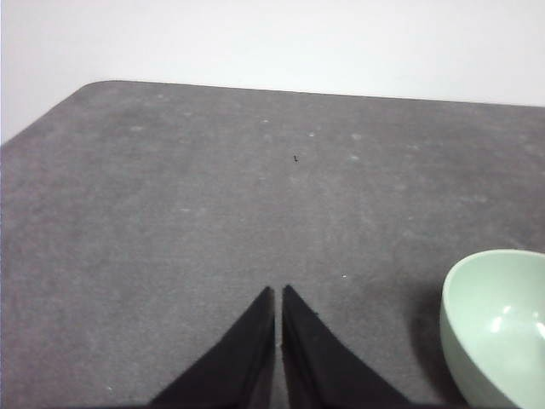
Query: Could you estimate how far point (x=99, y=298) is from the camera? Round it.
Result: approx. 0.27m
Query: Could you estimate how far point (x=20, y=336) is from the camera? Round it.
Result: approx. 0.24m
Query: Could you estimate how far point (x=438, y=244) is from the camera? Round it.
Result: approx. 0.35m
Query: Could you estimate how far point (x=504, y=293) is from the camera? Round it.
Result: approx. 0.26m
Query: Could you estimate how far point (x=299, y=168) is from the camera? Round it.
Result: approx. 0.46m
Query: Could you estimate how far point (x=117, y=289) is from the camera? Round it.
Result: approx. 0.28m
